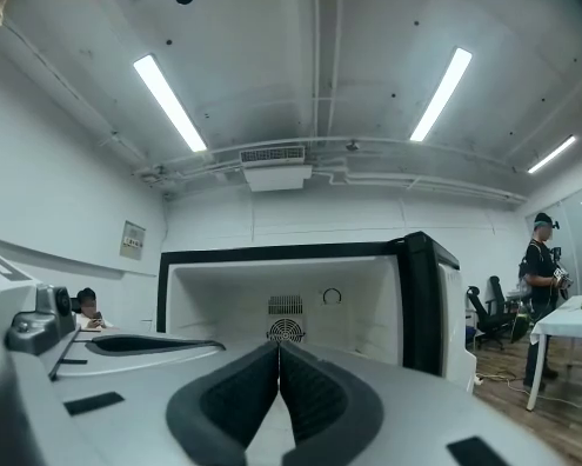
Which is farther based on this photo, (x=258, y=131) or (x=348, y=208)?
(x=348, y=208)

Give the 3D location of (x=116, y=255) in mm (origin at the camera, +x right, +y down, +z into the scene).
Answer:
(-2392, 244, 1808)

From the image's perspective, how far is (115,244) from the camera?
1812 mm

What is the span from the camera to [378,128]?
2482 millimetres

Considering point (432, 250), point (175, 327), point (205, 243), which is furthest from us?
point (205, 243)

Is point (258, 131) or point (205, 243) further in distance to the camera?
point (205, 243)

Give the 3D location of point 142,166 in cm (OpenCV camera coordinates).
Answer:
(-224.6, -109.7, 219.0)

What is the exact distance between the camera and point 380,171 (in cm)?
265.1

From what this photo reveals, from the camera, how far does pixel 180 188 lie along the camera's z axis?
2.891m

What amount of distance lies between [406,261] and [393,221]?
282.8cm

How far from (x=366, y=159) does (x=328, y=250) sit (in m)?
2.925

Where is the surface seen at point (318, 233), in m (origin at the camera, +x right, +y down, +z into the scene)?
(0.407, 0.005, 2.664)

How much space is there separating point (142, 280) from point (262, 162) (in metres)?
2.594

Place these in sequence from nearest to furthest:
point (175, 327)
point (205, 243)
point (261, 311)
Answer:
point (175, 327) < point (261, 311) < point (205, 243)

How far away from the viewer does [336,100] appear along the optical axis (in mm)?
2071

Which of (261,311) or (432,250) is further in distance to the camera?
(261,311)

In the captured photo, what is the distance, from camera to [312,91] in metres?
1.822

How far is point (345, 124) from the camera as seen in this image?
242.9 centimetres

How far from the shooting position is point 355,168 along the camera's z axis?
8.716 ft

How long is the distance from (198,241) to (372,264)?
299.0cm

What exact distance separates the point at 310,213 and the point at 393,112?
1961 mm

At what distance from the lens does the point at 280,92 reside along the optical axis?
184.4 centimetres

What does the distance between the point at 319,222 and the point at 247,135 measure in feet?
5.465
